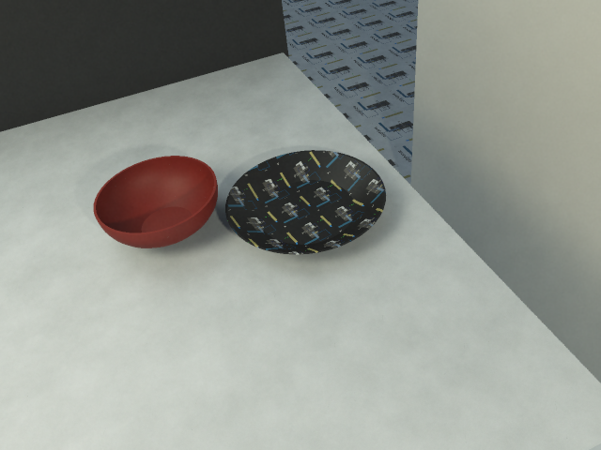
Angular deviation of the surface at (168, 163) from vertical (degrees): 7
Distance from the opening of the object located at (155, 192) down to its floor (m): 0.060
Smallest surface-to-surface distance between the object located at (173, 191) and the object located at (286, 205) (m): 0.014
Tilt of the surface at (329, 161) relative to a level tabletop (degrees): 32
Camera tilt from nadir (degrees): 48
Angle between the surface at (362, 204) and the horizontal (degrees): 32
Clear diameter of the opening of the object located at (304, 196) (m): 0.222
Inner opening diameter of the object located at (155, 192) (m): 0.165
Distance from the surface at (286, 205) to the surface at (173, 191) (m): 0.179
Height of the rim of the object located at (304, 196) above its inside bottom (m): 0.025
